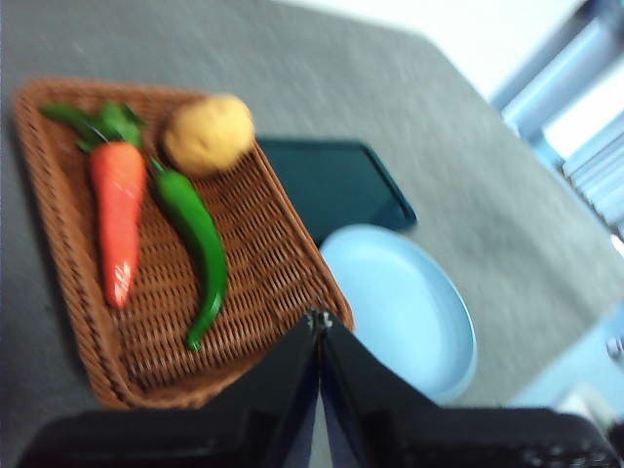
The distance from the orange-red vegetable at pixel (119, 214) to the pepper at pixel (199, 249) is 6.5cm.
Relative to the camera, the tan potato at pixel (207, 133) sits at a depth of 39.0cm.
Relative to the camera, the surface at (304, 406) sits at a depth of 10.1cm.
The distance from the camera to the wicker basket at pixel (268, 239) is 40.4cm.
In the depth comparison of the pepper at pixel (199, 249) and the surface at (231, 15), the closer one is the pepper at pixel (199, 249).
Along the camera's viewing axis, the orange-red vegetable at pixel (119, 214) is 34.2cm out.
